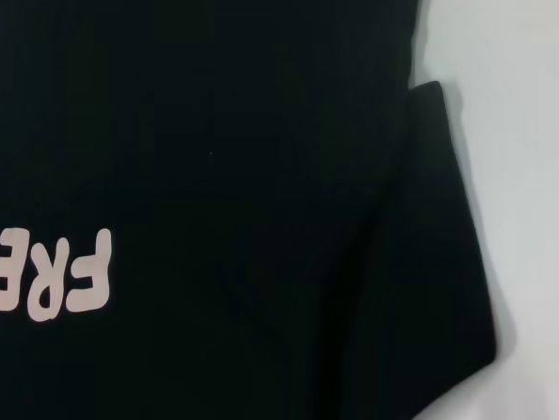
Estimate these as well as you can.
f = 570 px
(1) Report the point-to-point distance between the shirt at (208, 125) and the spot at (183, 251). In cm, please. Roughly is fine. Digits only.
Solution: 7
(2) Range to the spot at (65, 217), in cm? Roughly is fine. Digits only.
Solution: 37
(3) Tell me if the shirt at (208, 125) is nearer to the camera than 16 centimetres. (Y/N)
Solution: N
